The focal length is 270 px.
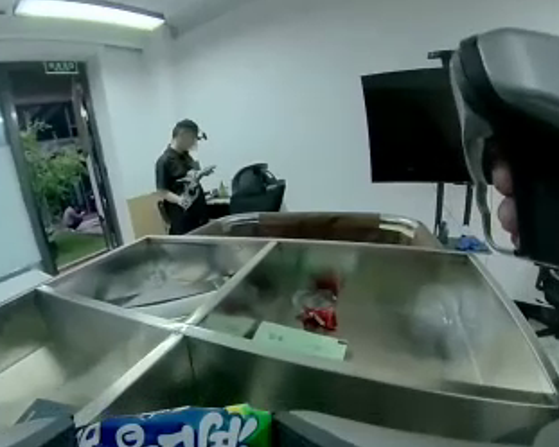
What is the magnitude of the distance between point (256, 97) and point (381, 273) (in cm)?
289.8

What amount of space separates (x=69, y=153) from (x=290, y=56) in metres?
2.439

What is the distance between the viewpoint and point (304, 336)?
25.5 cm

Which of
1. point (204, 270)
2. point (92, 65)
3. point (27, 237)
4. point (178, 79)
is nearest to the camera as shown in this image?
point (204, 270)

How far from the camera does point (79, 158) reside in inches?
94.75

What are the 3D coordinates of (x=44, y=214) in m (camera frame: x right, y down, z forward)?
(-2.222, -0.197, 1.992)

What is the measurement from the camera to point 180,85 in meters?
3.168

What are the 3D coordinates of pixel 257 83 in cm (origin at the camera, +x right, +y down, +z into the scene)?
(-15.2, -145.6, 281.5)

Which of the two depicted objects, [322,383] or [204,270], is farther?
[204,270]

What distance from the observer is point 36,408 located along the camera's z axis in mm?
117

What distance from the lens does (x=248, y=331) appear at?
0.263 m

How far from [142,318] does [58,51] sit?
329.1cm

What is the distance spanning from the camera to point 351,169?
265.4 centimetres

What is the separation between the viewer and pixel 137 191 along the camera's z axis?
9.190 ft

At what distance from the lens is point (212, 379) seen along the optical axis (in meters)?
0.156

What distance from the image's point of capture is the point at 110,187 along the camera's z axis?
104.27 inches

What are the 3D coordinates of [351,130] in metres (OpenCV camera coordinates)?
(0.663, -0.836, 2.578)

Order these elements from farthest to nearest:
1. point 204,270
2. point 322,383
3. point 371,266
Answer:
point 204,270 > point 371,266 > point 322,383

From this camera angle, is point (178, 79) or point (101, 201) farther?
point (178, 79)

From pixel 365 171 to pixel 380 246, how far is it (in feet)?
7.963

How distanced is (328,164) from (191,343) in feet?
8.854

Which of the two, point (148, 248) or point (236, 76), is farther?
point (236, 76)

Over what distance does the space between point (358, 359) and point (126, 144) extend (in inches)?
123.68
